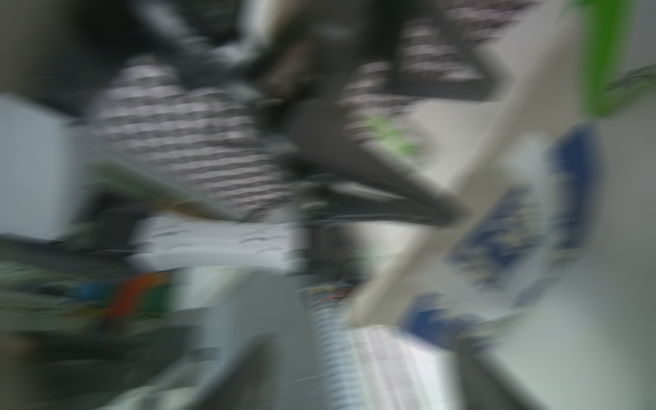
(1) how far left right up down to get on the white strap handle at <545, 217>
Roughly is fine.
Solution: Right: 155 millimeters, up: 6 millimeters
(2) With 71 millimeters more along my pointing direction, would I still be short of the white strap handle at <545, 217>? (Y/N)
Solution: Y
